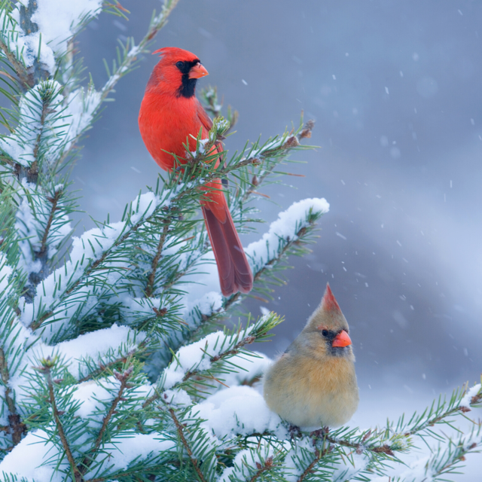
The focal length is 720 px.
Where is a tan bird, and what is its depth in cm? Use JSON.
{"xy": [316, 373], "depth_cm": 62.8}
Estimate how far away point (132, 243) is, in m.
0.55
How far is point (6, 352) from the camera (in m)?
0.46
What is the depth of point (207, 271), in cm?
66.5
